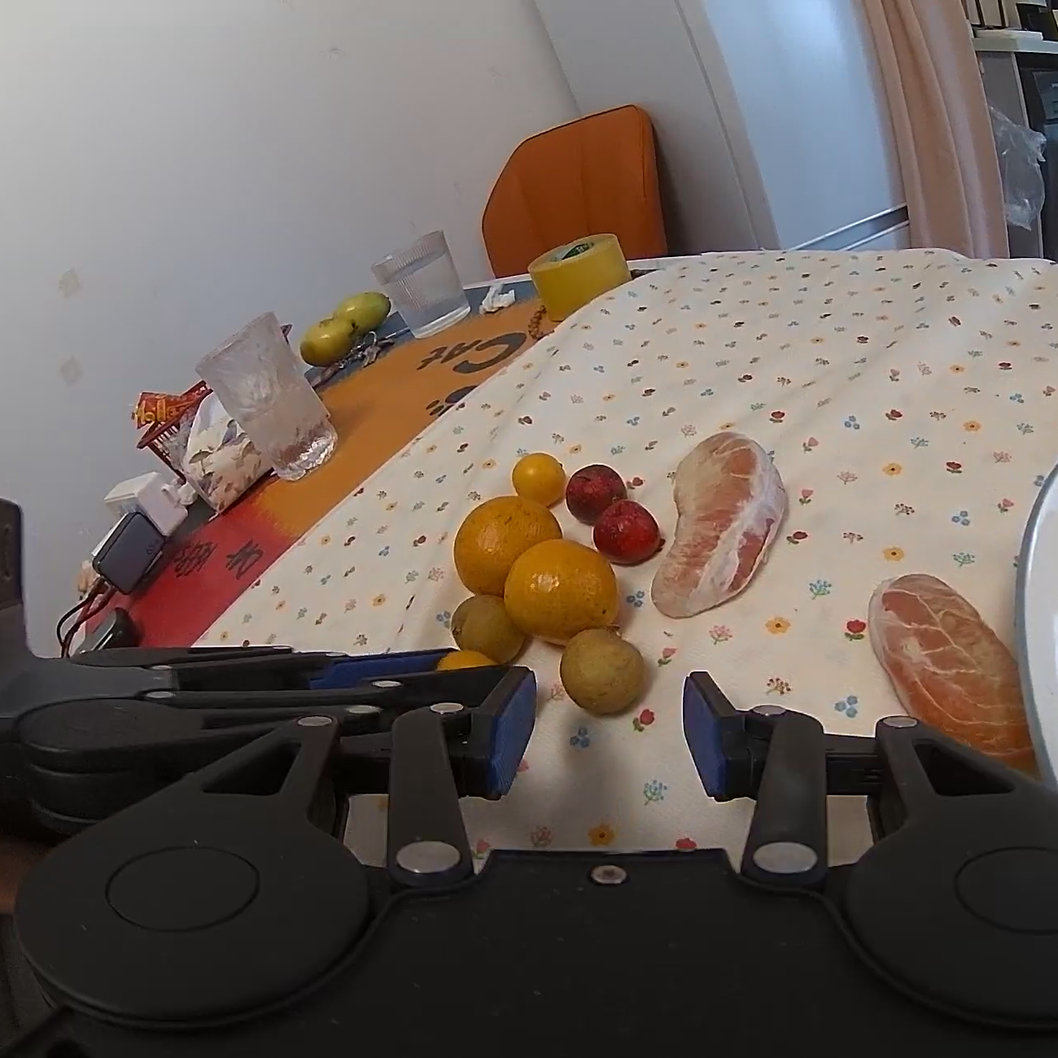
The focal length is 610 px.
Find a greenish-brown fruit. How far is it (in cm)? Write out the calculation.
Pixel: (602, 670)
Endpoints: (568, 643), (636, 702)
Apparent size = √((636 − 568)² + (702 − 643)²) = 90 px
Actual size ≈ 2.8 cm
Depth = focal length × actual size / apparent size = 610 × 2.8 / 90 = 19.0 cm
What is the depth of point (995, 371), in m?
0.244
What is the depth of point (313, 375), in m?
0.683
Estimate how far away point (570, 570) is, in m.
0.200
